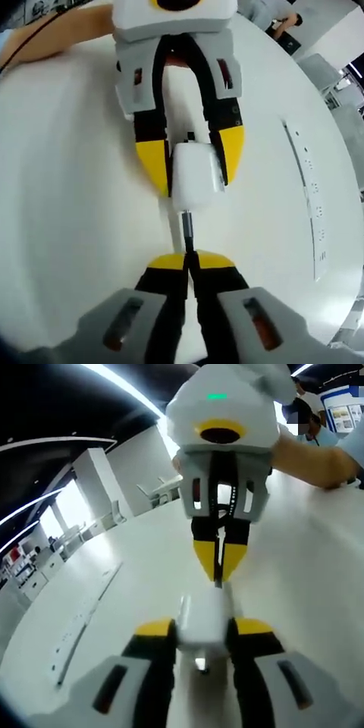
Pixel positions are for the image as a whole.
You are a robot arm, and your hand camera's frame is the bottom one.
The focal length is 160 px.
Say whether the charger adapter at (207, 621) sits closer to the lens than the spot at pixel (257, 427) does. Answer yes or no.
no
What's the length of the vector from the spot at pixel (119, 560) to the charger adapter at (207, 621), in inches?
12.0in
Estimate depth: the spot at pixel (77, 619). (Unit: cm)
20.8cm
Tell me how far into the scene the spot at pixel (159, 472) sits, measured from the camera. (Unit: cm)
421.7cm
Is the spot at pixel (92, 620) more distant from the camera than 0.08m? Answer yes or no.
yes
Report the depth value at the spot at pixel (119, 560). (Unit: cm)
35.1cm
